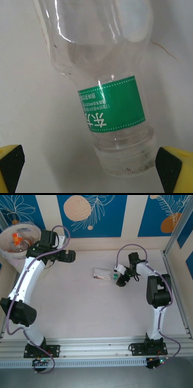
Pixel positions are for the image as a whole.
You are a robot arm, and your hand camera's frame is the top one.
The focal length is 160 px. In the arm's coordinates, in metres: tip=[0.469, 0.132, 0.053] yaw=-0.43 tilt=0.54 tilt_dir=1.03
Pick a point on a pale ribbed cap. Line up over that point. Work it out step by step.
Pale ribbed cap: at (126, 158)
Where the gripper would land: (86, 140)
Offset right in the picture ~ 0.020 m
Offset up in the picture ~ -0.003 m
Picture right, in the arm's axes = (cos(yaw), sin(yaw)) = (cos(-0.43), sin(-0.43)) = (0.909, -0.417)
Picture up, in the arm's axes = (-sin(yaw), cos(yaw)) = (0.417, 0.909)
Move = offset right * picture right + offset up * picture up = 0.020 * (0.909, -0.417) + (-0.003) * (0.417, 0.909) = (0.017, -0.011) m
Target = tip + move = (0.469, 0.132) + (0.017, -0.011) = (0.486, 0.121) m
Distance to move = sqrt(0.017**2 + (-0.011)**2) = 0.02025 m
Lined up already (within 0.02 m)? 0.02025 >= 0.02, so no
